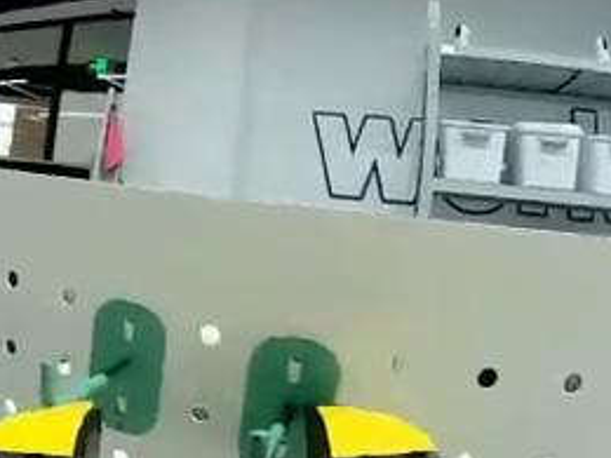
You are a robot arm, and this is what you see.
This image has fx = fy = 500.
The camera's distance to the spot at pixel x=83, y=278 comes out to 14.6 centimeters.
The photo places the spot at pixel x=55, y=92 at a depth of 346.4 centimeters.
When the spot at pixel x=222, y=395 and the spot at pixel x=78, y=125 are compared by distance to the camera, the closer is the spot at pixel x=222, y=395.
distance from the spot at pixel x=273, y=104 to the spot at pixel x=78, y=125 is roughly 172.9 centimeters
The spot at pixel x=273, y=104 is more remote from the camera than the spot at pixel x=353, y=435 by 255.6 centimeters.
The spot at pixel x=34, y=261 has a depth from the camera of 15.0 centimeters.
The distance from the spot at pixel x=83, y=278 to the spot at pixel x=34, y=261 is 2.2 centimeters.
